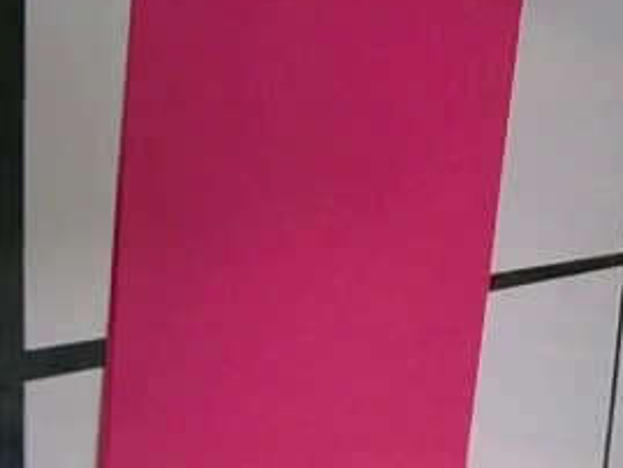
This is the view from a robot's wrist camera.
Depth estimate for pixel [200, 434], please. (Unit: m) 0.138 m
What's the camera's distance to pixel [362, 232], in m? 0.164 m
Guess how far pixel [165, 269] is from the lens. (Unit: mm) 129 mm
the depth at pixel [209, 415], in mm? 139 mm
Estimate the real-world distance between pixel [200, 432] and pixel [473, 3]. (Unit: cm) 10.1 cm
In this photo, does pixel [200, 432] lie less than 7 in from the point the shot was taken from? Yes
